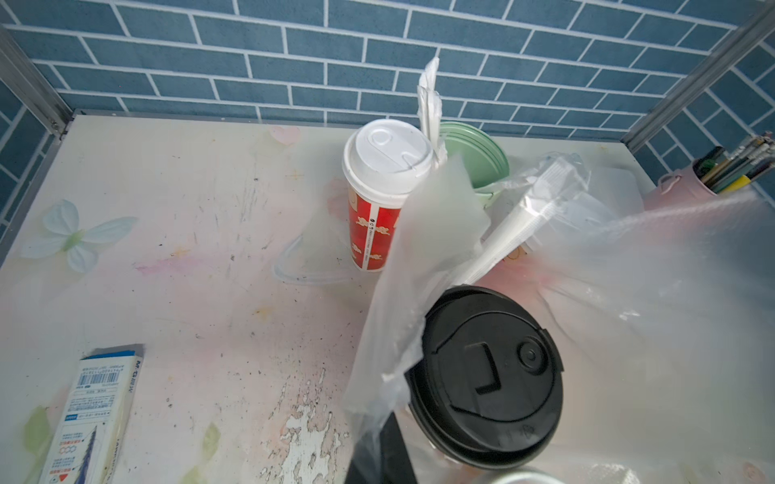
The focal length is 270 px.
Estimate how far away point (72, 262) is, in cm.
32.7
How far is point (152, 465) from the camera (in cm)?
25.7
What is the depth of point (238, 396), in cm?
29.5
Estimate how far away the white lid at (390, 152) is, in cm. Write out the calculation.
Real size ≈ 8.0 cm
Endpoints: (358, 192), (413, 126)
Size in the image = sqrt((413 - 358)^2 + (192 - 126)^2) = 86 px
Depth = focal length * real size / size in the image = 270 * 8.0 / 86 = 25.1 cm
